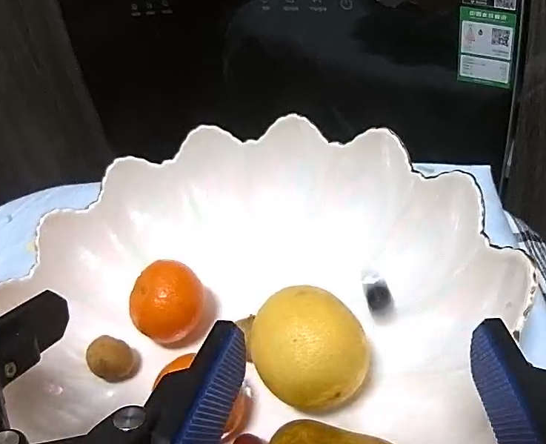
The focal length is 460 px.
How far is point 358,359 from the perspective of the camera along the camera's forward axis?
18.8 cm

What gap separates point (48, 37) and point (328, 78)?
0.46 m

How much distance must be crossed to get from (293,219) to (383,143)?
0.246 ft

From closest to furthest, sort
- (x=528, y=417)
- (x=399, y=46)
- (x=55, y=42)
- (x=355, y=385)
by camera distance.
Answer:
(x=528, y=417), (x=355, y=385), (x=399, y=46), (x=55, y=42)

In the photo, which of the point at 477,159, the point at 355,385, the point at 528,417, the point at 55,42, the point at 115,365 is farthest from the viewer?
the point at 55,42

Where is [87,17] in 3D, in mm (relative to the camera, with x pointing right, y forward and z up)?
(-262, 538, 267)

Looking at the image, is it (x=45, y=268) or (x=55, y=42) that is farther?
(x=55, y=42)

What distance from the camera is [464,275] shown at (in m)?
0.21

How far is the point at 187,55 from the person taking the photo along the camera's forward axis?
0.49m

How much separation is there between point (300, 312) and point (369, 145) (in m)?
0.12

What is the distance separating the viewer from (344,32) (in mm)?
369

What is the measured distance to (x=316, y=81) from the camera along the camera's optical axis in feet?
1.39

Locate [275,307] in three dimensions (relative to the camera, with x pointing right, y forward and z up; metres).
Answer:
(0.001, 0.206, -0.039)

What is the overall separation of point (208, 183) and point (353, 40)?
184 millimetres

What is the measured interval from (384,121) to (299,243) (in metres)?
0.18

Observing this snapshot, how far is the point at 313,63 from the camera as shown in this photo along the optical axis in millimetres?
410

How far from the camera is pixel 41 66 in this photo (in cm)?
60.3

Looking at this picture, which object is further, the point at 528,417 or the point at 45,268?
the point at 45,268

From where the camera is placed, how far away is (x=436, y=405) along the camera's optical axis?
18.8 centimetres

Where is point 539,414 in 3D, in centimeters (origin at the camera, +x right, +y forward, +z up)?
(4.8, 7.0, -3.7)

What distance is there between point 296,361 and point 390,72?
27.9 centimetres

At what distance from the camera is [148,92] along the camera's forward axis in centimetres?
57.1

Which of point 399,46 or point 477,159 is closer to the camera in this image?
point 399,46
